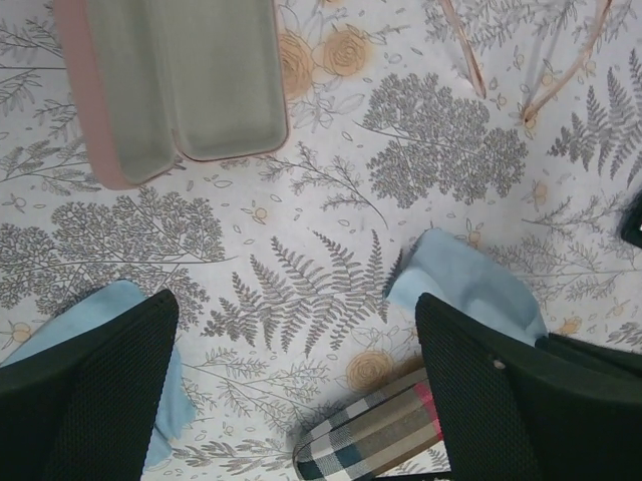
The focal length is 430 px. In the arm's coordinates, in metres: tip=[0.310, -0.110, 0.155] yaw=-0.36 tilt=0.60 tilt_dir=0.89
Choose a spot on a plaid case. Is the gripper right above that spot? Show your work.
Plaid case: pixel (385, 428)
Where the gripper would land: (254, 206)
Gap right in the picture ≈ 0.088 m
Gap up in the picture ≈ -0.167 m
Picture right, in the arm's axes = (cos(yaw), sin(yaw)) = (cos(-0.36), sin(-0.36)) = (0.936, -0.352)
Picture up, in the arm's axes = (-sin(yaw), cos(yaw)) = (0.352, 0.936)
Move = gap right · picture right + gap up · picture up = 0.088 · (0.936, -0.352) + (-0.167) · (0.352, 0.936) = (0.024, -0.187) m
Target = tip + move = (0.310, -0.110) + (0.024, -0.187) = (0.334, -0.297) m
Length of the move = √(0.024² + (-0.187)²) = 0.189 m
Lined up (within 0.02 m)? 0.189 ≥ 0.02, so no
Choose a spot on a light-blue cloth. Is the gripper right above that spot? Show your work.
Light-blue cloth: pixel (119, 296)
Where the gripper would land: (254, 206)
Gap right in the picture ≈ -0.093 m
Gap up in the picture ≈ -0.057 m
Picture right, in the arm's axes = (cos(yaw), sin(yaw)) = (cos(-0.36), sin(-0.36)) = (0.936, -0.352)
Picture up, in the arm's axes = (-sin(yaw), cos(yaw)) = (0.352, 0.936)
Move = gap right · picture right + gap up · picture up = -0.093 · (0.936, -0.352) + (-0.057) · (0.352, 0.936) = (-0.107, -0.021) m
Target = tip + move = (0.310, -0.110) + (-0.107, -0.021) = (0.203, -0.131) m
Length of the move = √((-0.107)² + (-0.021)²) = 0.109 m
Lined up (within 0.02 m)? 0.109 ≥ 0.02, so no
